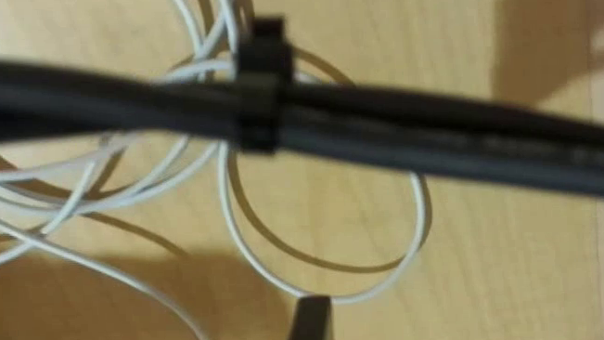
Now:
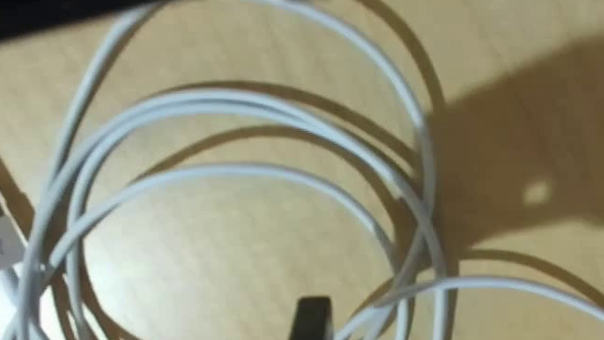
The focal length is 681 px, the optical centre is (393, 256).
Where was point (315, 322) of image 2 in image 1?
on the gripper
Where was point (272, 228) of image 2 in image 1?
out of view
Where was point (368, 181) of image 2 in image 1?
out of view
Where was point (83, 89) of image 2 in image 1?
out of view
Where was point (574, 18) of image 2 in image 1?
out of view
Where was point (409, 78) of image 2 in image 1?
out of view
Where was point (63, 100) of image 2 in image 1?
out of view
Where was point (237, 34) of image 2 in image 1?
out of view
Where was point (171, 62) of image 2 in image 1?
out of view
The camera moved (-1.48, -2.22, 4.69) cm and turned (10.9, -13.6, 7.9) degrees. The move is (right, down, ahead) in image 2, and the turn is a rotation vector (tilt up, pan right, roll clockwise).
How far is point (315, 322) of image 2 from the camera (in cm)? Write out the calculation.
Same point in image 1: it moves with the camera, so can't triangulate
Estimated depth ~ 14.3 cm
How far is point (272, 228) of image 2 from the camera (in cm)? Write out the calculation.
Same point in image 1: out of view, so can't triangulate
Estimated depth ~ 19.0 cm
